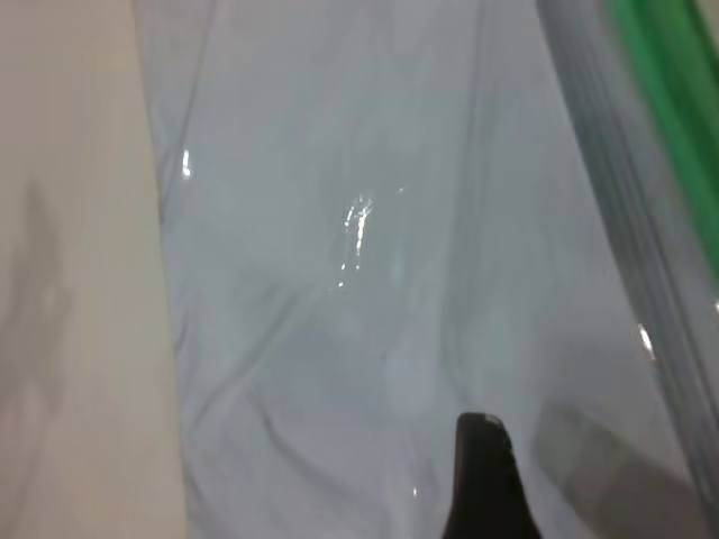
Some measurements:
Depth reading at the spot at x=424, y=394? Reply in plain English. The spot at x=424, y=394 sits about 18.8 cm away.
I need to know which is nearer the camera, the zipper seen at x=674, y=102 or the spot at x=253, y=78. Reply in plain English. Should be the zipper seen at x=674, y=102.
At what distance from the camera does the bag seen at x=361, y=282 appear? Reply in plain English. 20.9 cm from the camera.
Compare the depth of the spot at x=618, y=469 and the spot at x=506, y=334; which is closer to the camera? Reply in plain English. Going with the spot at x=618, y=469.
